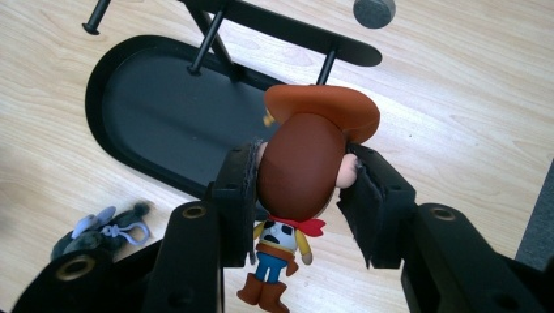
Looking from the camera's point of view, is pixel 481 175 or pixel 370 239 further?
pixel 481 175

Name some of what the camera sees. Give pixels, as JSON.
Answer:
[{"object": "small grey disc", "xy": [374, 12]}]

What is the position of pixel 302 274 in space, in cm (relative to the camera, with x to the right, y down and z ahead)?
(3.0, 13.7, 32.8)

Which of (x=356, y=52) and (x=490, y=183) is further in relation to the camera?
(x=490, y=183)

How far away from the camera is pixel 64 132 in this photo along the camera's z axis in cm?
35.5

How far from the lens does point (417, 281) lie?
68 mm

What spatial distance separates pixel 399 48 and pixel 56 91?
42.7cm

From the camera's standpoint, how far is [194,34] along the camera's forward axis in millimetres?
350

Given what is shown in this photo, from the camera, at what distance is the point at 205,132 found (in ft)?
1.119

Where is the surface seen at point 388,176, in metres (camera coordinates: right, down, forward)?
(0.032, 0.006, 0.082)

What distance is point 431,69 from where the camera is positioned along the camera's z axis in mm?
330

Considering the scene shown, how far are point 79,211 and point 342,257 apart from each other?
32.5 centimetres

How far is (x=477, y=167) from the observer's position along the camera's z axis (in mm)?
323

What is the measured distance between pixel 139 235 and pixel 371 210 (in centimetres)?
33.5

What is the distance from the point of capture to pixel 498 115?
324 millimetres

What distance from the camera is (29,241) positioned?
13.82 inches

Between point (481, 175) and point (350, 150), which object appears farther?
point (481, 175)

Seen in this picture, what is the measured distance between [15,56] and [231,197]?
1.494 feet
